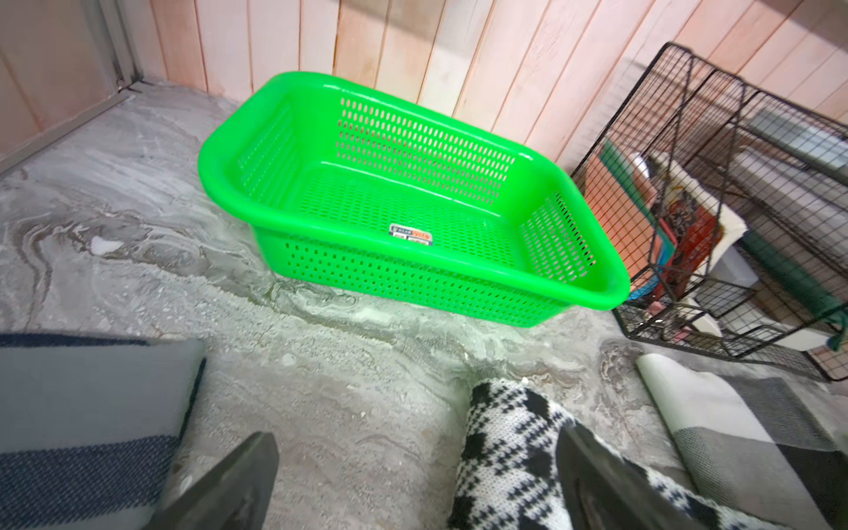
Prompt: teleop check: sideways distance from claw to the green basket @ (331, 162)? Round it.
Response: Left: 5 in

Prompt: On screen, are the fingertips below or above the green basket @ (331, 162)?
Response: Below

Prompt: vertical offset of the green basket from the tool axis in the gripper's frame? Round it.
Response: Up: 1 in

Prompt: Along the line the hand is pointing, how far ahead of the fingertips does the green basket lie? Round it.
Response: 14 in

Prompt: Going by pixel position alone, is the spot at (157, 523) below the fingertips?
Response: Yes

